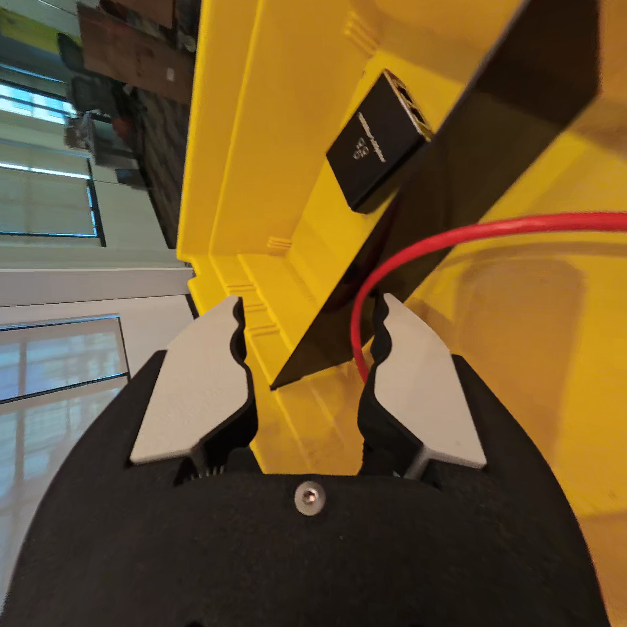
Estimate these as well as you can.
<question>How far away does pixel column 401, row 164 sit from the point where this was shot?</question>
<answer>5.8 in</answer>
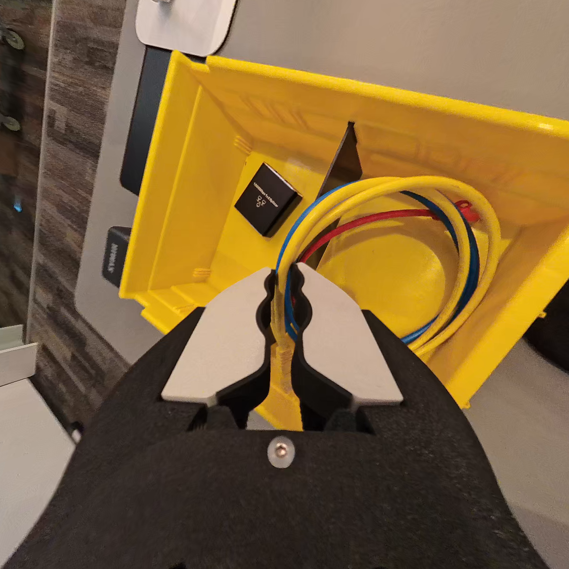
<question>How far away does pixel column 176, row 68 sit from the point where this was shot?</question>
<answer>7.0 in</answer>
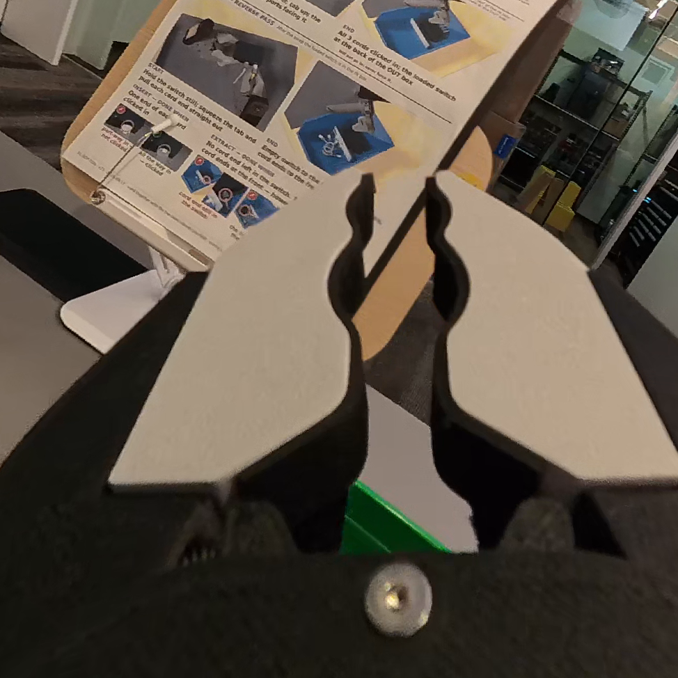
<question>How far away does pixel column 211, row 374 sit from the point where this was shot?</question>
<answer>3.3 in</answer>
